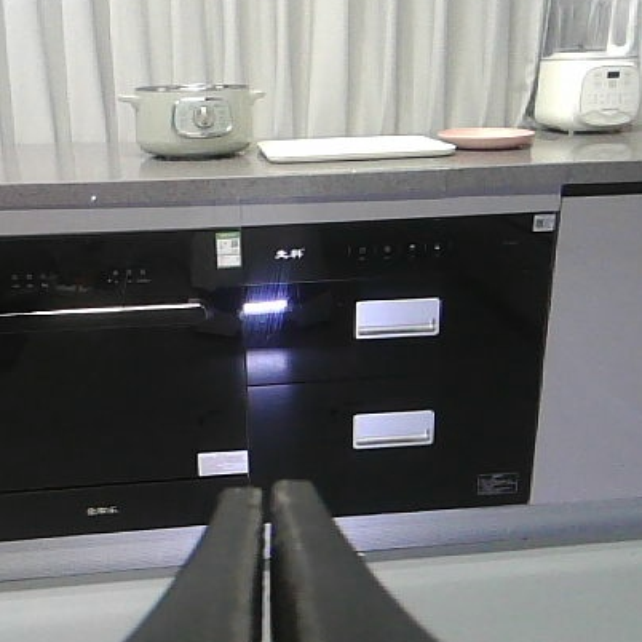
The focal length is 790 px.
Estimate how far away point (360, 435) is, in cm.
160.1
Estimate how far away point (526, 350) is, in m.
1.56
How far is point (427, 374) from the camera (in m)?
1.57
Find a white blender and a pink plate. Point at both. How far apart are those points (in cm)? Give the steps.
White blender: pixel (590, 77), depth ≈ 177.7 cm
Pink plate: pixel (500, 141), depth ≈ 172.1 cm
Offset across the image ≈ 26.4 cm
Depth offset = 177.7 - 172.1 = 5.6 cm
Total distance = sqrt(offset across the image^2 + depth offset^2) = sqrt(26.4^2 + 5.6^2) = 27.0 cm
